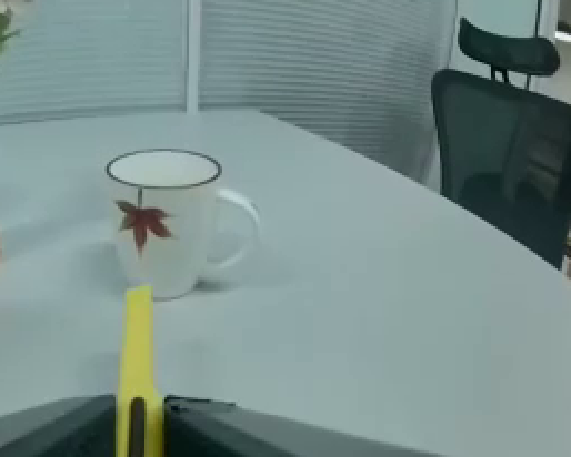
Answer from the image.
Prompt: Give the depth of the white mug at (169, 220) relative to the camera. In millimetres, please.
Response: 192 mm.

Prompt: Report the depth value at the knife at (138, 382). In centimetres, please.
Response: Somewhere near 11.1 cm.

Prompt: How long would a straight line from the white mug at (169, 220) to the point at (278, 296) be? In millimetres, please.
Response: I'd say 116 mm.

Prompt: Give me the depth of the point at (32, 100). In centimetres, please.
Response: It's roughly 65.4 cm from the lens.

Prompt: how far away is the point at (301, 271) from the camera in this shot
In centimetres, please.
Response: Its depth is about 30.7 cm.

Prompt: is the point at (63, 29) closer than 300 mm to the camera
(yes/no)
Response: no

